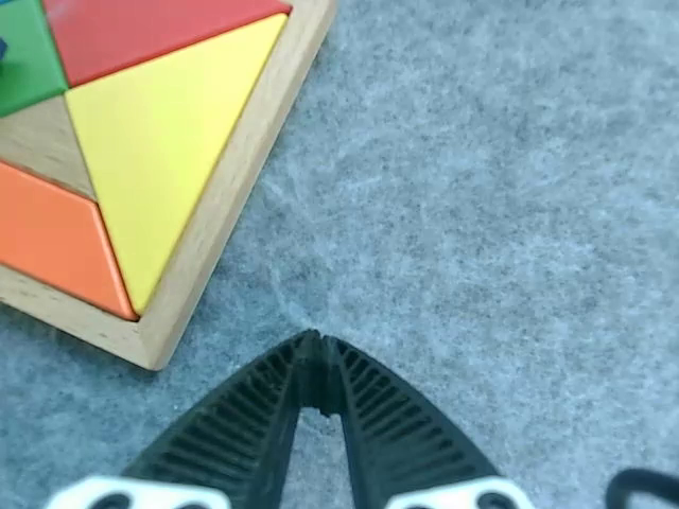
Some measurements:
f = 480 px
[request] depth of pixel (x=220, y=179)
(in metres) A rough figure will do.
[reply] 0.13 m
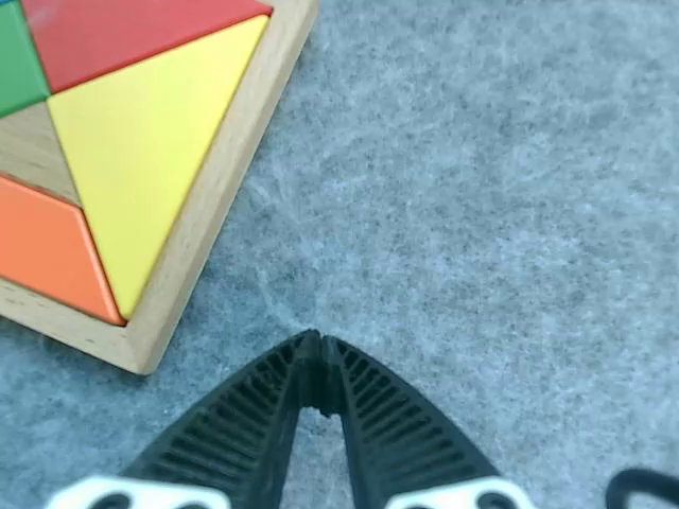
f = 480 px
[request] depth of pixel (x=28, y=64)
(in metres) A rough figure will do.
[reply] 0.14 m
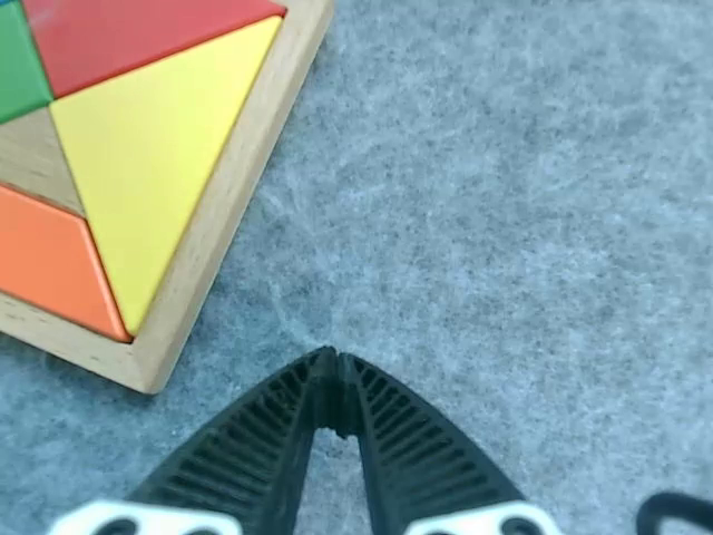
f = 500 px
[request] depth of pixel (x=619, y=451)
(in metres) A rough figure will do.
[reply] 0.13 m
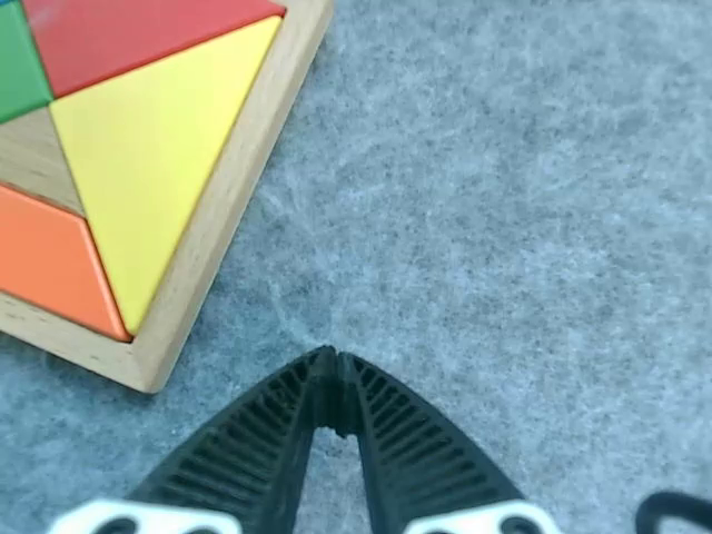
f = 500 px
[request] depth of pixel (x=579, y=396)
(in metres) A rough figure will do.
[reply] 0.13 m
